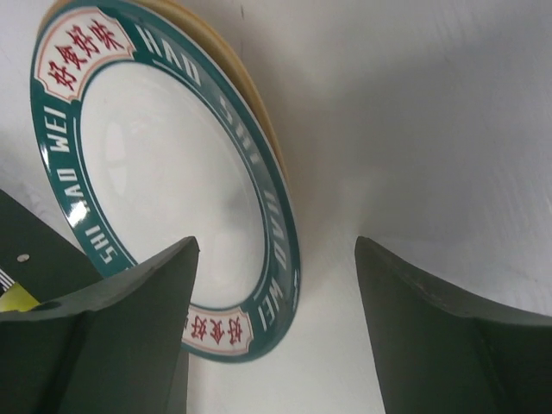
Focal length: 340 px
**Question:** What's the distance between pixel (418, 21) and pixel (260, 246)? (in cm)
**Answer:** 11.4 cm

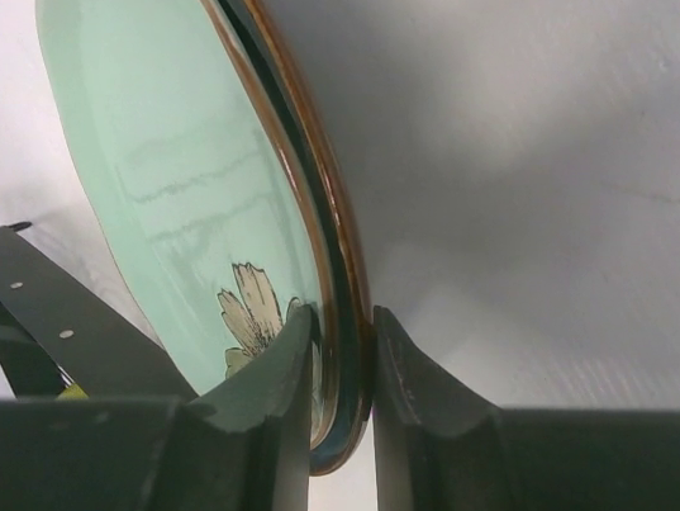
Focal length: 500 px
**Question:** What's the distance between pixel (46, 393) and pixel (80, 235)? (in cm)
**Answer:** 26.6 cm

